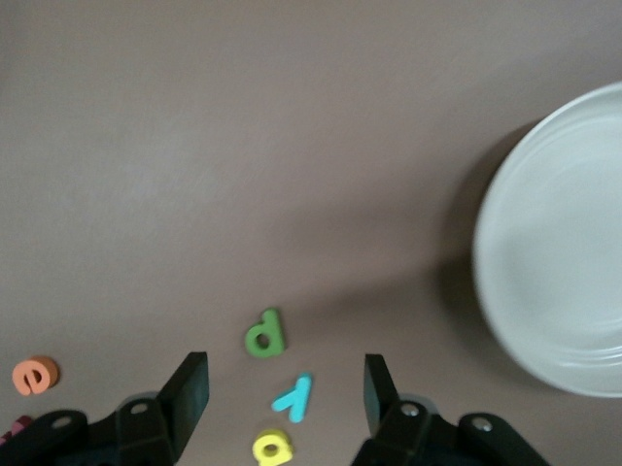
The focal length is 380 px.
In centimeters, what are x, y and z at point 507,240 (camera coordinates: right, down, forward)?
(12.9, 0.4, 24.8)

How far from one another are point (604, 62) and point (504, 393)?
0.765 feet

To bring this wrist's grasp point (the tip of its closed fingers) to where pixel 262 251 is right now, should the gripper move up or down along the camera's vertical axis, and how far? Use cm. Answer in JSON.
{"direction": "up", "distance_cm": 4.8}

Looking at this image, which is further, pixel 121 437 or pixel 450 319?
pixel 450 319

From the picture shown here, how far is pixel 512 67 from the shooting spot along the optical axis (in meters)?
0.24

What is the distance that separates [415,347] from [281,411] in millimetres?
107

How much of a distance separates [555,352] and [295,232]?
196mm

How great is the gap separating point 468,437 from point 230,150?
0.21 meters

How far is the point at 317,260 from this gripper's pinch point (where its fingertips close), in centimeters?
10.3

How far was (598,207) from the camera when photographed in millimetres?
248

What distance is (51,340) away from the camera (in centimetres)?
26.3

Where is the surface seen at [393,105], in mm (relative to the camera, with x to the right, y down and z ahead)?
(52, -84, 243)

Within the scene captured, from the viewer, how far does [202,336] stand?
264mm

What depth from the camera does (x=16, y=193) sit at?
9.84 inches

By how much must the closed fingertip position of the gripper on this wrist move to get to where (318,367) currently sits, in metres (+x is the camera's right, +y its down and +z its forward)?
(0.014, 0.035, 0.104)

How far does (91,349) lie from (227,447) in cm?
12.1

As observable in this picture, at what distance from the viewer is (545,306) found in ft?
0.84

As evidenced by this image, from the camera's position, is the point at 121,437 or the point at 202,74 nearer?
the point at 121,437

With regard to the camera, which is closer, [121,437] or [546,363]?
[121,437]

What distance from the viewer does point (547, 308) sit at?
0.26 m

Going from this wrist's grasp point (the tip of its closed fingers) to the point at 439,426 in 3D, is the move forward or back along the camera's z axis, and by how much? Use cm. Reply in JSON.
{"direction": "back", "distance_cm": 5.2}

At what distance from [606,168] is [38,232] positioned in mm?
382

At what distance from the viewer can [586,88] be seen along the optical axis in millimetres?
242

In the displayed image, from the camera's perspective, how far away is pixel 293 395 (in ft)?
0.86

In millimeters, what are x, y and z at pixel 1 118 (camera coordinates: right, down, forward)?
(-204, -76, 244)
